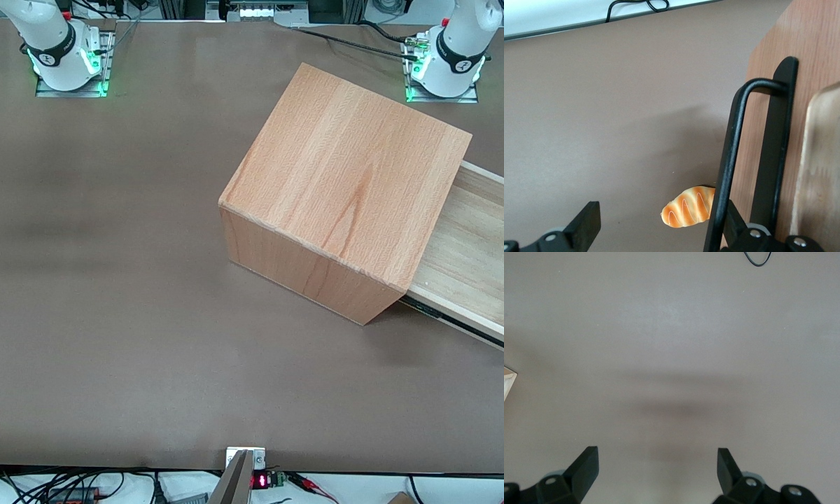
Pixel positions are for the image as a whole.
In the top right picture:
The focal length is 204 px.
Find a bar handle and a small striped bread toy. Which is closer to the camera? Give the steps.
Bar handle: pixel (731, 158), depth ≈ 13.0 cm
Small striped bread toy: pixel (688, 206), depth ≈ 35.0 cm
Compare the depths: 13.0 < 35.0
Closer to the camera: bar handle
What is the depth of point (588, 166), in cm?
38.2
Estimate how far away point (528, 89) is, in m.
0.398
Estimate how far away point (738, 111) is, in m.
0.136
